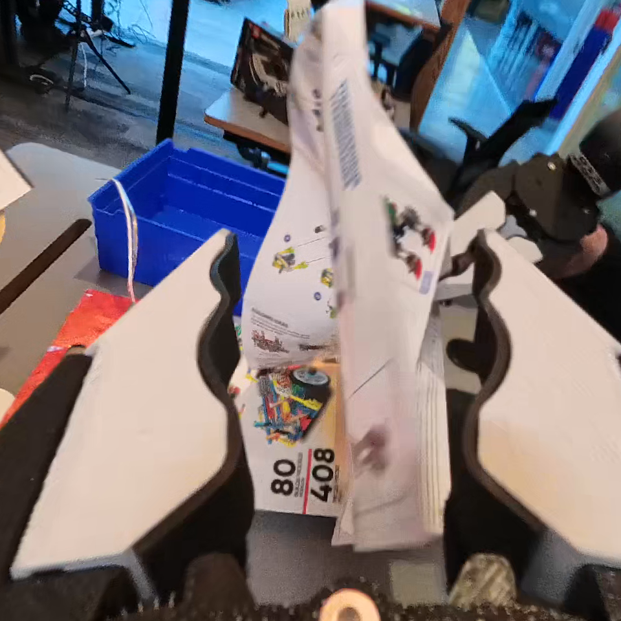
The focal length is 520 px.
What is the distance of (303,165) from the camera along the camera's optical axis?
324mm

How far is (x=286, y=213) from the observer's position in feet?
1.177

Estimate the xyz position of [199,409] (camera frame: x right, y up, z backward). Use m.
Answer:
(-0.016, -0.015, -0.083)

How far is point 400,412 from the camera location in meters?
0.183

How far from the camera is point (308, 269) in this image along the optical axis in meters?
0.382

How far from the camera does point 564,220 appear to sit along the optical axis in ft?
1.213

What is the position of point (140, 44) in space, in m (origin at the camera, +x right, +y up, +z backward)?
(-1.261, 2.025, -3.997)

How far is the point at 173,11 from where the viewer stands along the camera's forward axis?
4.908 feet

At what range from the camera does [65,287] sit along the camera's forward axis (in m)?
0.633

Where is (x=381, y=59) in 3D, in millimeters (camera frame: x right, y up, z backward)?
(451, 1560, -3123)

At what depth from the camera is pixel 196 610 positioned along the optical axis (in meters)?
0.055

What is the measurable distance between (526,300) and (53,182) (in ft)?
2.674

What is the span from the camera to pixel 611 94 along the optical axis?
3.784 m
